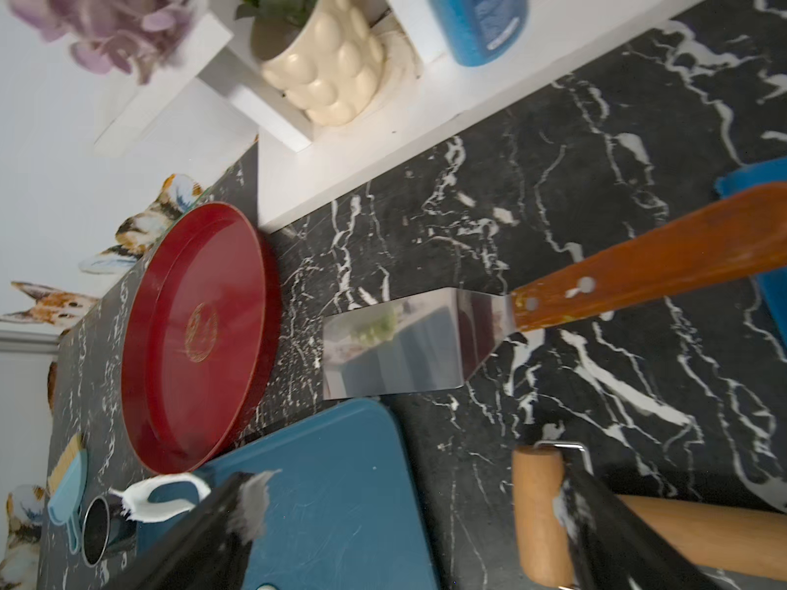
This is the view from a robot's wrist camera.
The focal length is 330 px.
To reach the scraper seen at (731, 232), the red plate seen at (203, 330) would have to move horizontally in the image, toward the right.
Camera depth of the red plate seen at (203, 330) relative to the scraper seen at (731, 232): farther.
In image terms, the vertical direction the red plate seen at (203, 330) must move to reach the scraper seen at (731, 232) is up.
